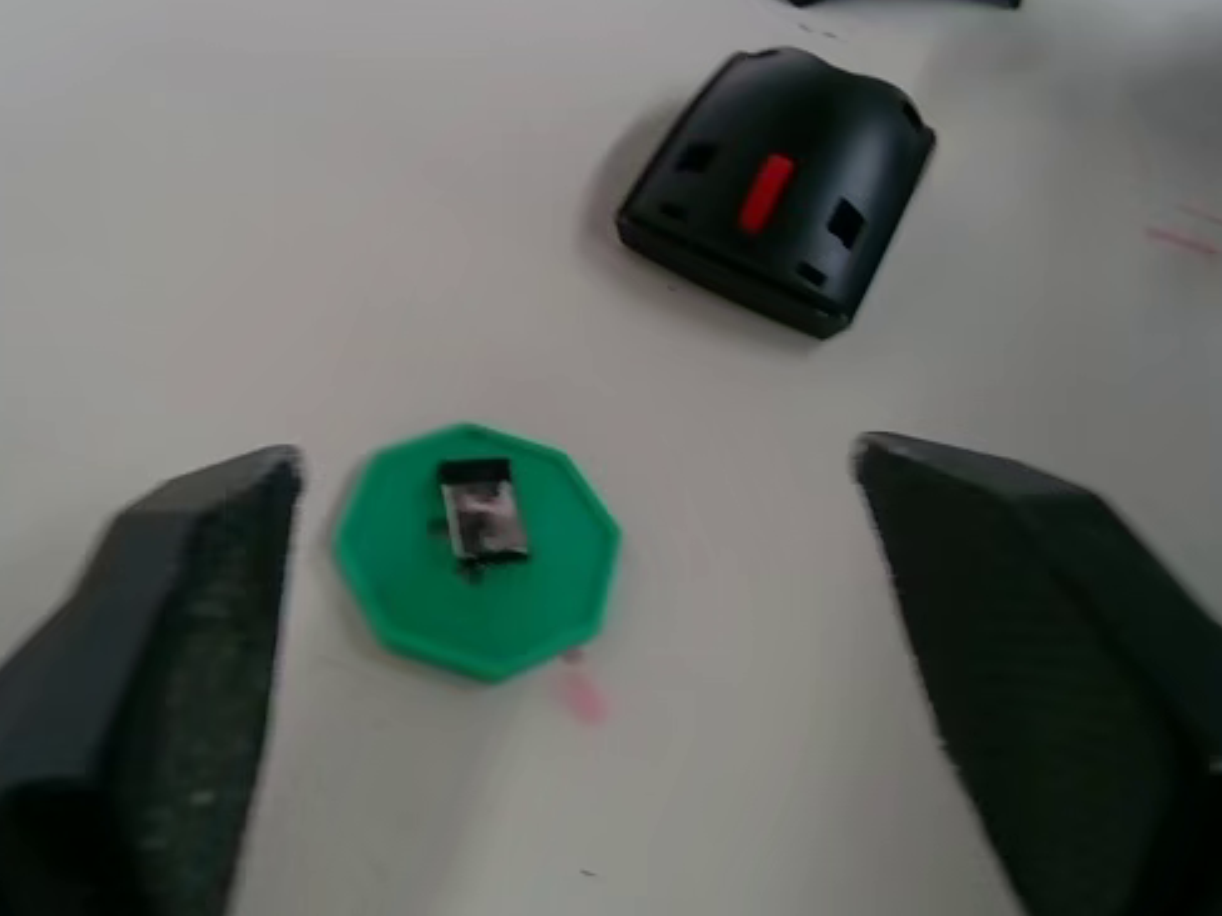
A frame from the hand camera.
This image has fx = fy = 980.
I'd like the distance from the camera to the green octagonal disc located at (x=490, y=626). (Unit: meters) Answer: 0.157 m.
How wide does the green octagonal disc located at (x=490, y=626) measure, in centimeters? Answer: I'd estimate 4.6 cm.
